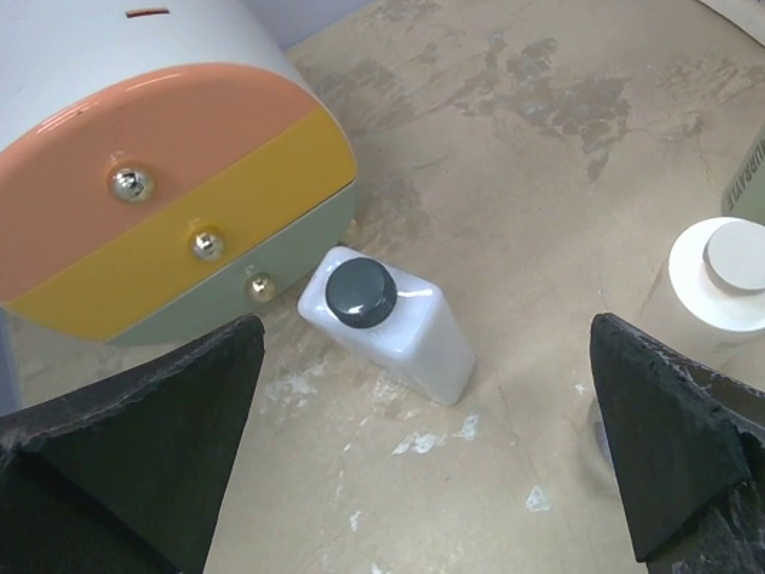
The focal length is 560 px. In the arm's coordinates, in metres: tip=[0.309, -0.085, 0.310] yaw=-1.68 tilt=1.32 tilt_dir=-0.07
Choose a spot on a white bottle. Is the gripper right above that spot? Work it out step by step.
White bottle: at (725, 287)
Going straight down, the gripper lands at: (509, 457)
Error right in the picture ≈ 0.128 m
Error up in the picture ≈ 0.063 m
Picture right, in the arm's axes = (cos(yaw), sin(yaw)) = (cos(-1.68), sin(-1.68)) = (-0.109, -0.994)
Picture up, in the arm's axes = (-sin(yaw), cos(yaw)) = (0.994, -0.109)
Move = error right · picture right + error up · picture up = 0.128 · (-0.109, -0.994) + 0.063 · (0.994, -0.109) = (0.049, -0.134) m
Target = tip + move = (0.309, -0.085) + (0.049, -0.134) = (0.358, -0.219) m
Length of the move = √(0.049² + (-0.134)²) = 0.143 m
Lined up (within 0.02 m)? 0.143 ≥ 0.02, so no
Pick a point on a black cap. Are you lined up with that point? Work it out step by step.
Black cap: at (360, 291)
Going straight down, the gripper lands at: (509, 457)
Error right in the picture ≈ -0.058 m
Error up in the picture ≈ 0.061 m
Picture right, in the arm's axes = (cos(yaw), sin(yaw)) = (cos(-1.68), sin(-1.68)) = (-0.109, -0.994)
Picture up, in the arm's axes = (-sin(yaw), cos(yaw)) = (0.994, -0.109)
Move = error right · picture right + error up · picture up = -0.058 · (-0.109, -0.994) + 0.061 · (0.994, -0.109) = (0.067, 0.051) m
Target = tip + move = (0.309, -0.085) + (0.067, 0.051) = (0.376, -0.034) m
Length of the move = √(0.067² + 0.051²) = 0.084 m
Lined up (within 0.02 m)? 0.084 ≥ 0.02, so no
